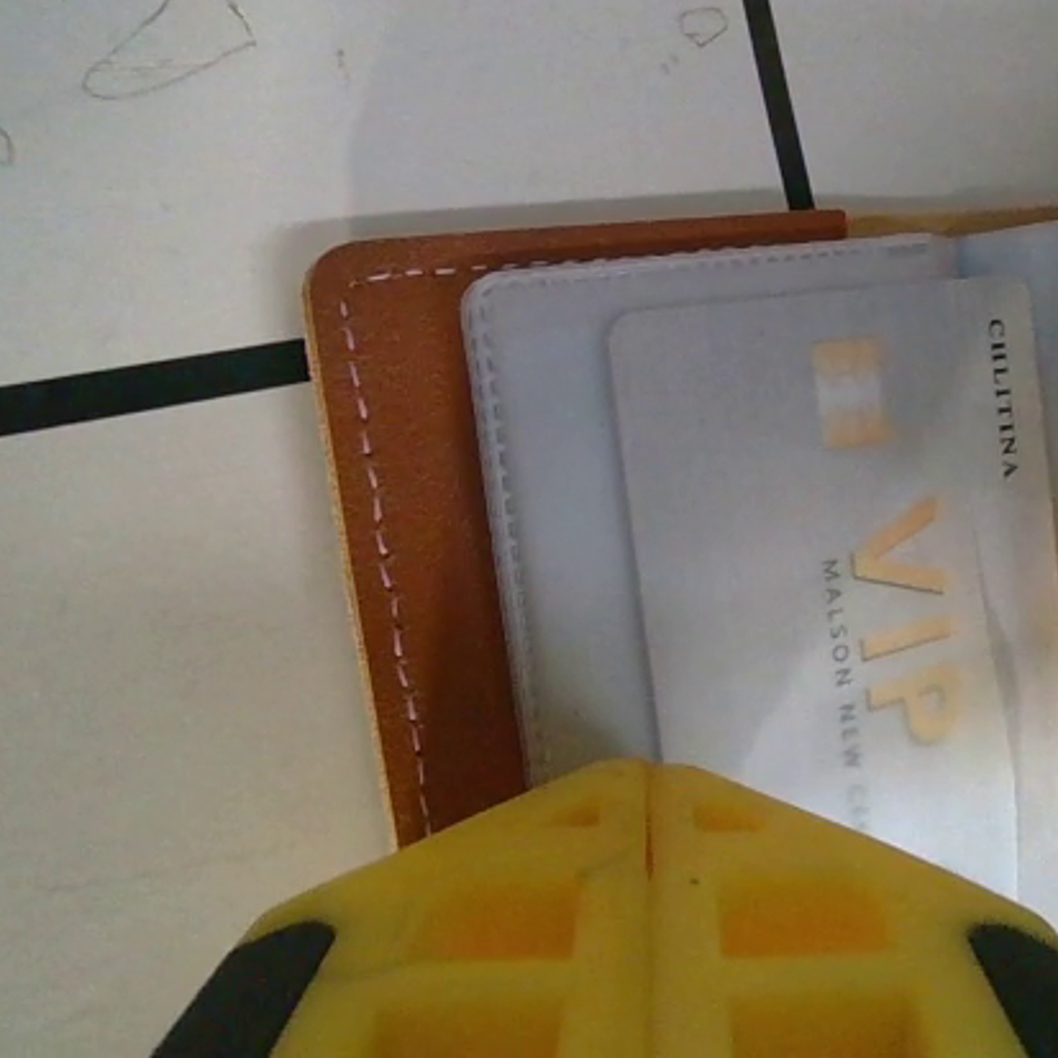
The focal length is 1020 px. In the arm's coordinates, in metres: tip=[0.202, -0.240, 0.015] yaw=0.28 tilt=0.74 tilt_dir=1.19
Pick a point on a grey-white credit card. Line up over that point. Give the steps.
Grey-white credit card: at (831, 572)
Where the gripper would land: (590, 797)
Offset right in the image ≈ 0.022 m
Offset up in the image ≈ 0.023 m
Image right, in the arm's axes = (cos(yaw), sin(yaw)) = (cos(0.28), sin(0.28)) = (0.961, 0.276)
Image up, in the arm's axes = (-sin(yaw), cos(yaw)) = (-0.276, 0.961)
Move = offset right * image right + offset up * image up = 0.022 * (0.961, 0.276) + 0.023 * (-0.276, 0.961) = (0.015, 0.028) m
New position = tip + move = (0.202, -0.240) + (0.015, 0.028) = (0.217, -0.212) m
Length of the move = sqrt(0.015^2 + 0.028^2) = 0.032 m
Lined up to begin with (within 0.02 m)? 0.032 >= 0.02, so no
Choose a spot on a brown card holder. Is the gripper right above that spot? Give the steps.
Brown card holder: at (382, 598)
Where the gripper would land: (590, 797)
Offset right in the image ≈ -0.023 m
Offset up in the image ≈ 0.020 m
Image right, in the arm's axes = (cos(yaw), sin(yaw)) = (cos(0.28), sin(0.28)) = (0.961, 0.276)
Image up, in the arm's axes = (-sin(yaw), cos(yaw)) = (-0.276, 0.961)
Move = offset right * image right + offset up * image up = -0.023 * (0.961, 0.276) + 0.020 * (-0.276, 0.961) = (-0.028, 0.013) m
New position = tip + move = (0.202, -0.240) + (-0.028, 0.013) = (0.174, -0.227) m
Length of the move = sqrt((-0.028)^2 + 0.013^2) = 0.031 m
Lined up (within 0.02 m)? 0.031 >= 0.02, so no
